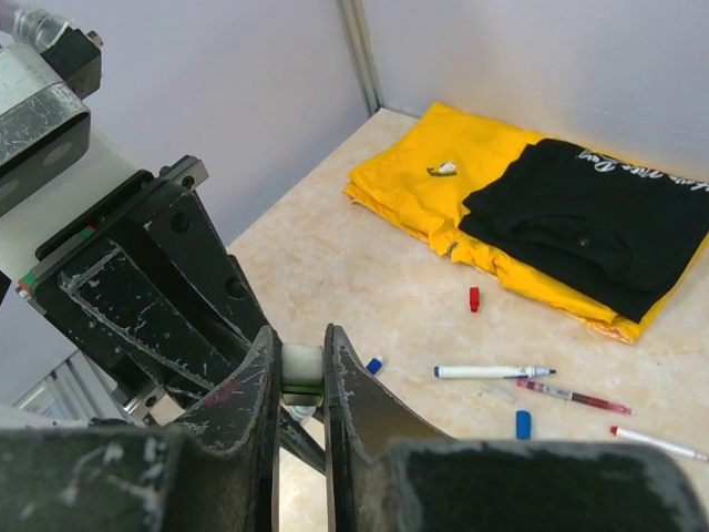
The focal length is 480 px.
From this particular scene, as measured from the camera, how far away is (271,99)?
85.2 cm

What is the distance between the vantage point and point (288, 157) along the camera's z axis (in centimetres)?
93.7

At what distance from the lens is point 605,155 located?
0.71 meters

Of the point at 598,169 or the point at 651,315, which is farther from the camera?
the point at 598,169

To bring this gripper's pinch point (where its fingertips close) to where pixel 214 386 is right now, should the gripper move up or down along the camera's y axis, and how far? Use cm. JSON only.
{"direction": "down", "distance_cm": 2.3}

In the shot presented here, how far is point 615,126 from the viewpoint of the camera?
703 millimetres

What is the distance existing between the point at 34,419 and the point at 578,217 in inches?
27.23

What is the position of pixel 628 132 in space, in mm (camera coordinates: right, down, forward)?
(382, -186, 695)

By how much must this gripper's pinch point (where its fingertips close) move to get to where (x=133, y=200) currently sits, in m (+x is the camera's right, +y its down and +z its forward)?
(-0.062, -0.044, 0.013)

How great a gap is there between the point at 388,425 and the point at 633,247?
62.6 centimetres

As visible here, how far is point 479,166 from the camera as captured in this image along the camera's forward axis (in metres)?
0.79

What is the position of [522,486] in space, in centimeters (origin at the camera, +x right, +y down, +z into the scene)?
(1.1, 1.5, 3.3)

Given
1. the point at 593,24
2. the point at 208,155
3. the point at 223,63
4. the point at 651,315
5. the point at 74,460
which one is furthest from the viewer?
the point at 208,155

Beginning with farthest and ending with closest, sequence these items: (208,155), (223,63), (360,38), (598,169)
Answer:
(360,38) → (208,155) → (223,63) → (598,169)

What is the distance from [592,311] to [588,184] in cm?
19.7

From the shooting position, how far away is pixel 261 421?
0.08 m

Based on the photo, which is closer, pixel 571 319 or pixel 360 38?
pixel 571 319

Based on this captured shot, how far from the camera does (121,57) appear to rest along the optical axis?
25.39 inches

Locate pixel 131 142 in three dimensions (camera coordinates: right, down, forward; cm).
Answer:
(-33.9, -18.8, 70.5)

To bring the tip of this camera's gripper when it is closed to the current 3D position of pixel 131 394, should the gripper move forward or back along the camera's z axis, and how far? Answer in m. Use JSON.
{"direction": "forward", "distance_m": 0.057}

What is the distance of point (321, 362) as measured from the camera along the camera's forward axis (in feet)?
0.41

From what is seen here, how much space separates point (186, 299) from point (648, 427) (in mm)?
532

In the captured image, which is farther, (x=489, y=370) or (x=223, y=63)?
(x=223, y=63)

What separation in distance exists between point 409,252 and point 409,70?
14.88 inches

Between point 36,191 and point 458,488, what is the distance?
15.9cm

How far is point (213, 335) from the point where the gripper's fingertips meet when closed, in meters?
0.05

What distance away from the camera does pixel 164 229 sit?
0.521 ft
